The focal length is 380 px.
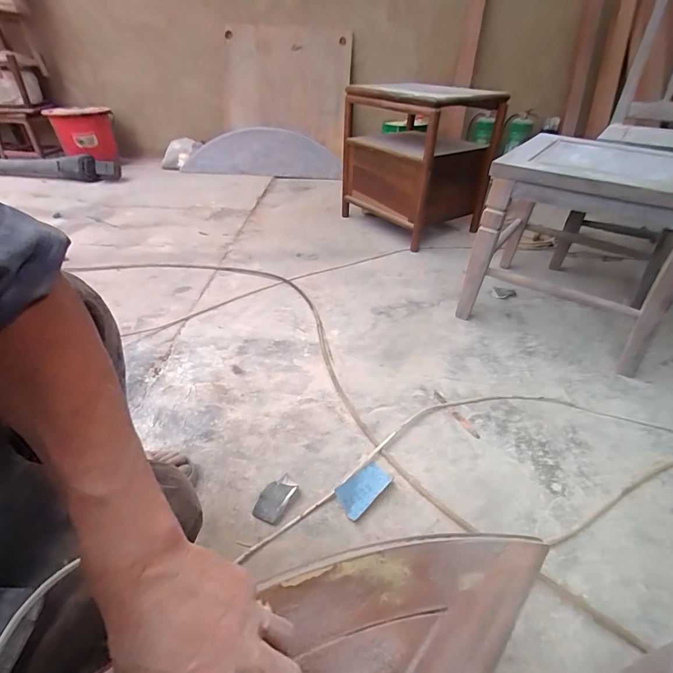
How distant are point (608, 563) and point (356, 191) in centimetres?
161.3

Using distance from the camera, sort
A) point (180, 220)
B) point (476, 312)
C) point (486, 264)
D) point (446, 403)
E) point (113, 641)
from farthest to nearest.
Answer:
1. point (180, 220)
2. point (476, 312)
3. point (486, 264)
4. point (446, 403)
5. point (113, 641)

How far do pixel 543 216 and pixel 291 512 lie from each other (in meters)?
1.533

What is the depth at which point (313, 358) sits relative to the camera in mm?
1035

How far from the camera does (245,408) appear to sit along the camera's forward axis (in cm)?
89.1

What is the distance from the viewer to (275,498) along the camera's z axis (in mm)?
702

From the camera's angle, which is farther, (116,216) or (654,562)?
(116,216)

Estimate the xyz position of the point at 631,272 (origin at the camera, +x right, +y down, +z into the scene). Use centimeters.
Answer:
(102.7, -22.4, 131.7)

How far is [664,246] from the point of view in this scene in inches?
43.07

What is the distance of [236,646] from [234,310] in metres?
1.056

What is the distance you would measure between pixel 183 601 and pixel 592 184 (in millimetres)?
987

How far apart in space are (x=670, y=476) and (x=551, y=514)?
0.943 ft

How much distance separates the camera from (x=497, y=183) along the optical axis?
938 mm

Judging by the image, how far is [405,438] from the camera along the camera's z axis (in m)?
0.823

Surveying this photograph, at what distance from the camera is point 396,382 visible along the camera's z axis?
96.6cm

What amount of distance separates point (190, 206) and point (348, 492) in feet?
6.102

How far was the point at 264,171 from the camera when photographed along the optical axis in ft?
8.164

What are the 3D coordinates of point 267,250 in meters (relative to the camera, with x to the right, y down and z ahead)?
(-0.294, -0.366, 1.616)

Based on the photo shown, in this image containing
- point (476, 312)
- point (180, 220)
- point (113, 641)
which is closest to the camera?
point (113, 641)

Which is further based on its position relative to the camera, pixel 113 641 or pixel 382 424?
pixel 382 424

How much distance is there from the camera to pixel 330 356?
103.4 cm

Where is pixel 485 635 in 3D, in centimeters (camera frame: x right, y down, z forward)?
(15.5, 31.2, 39.6)
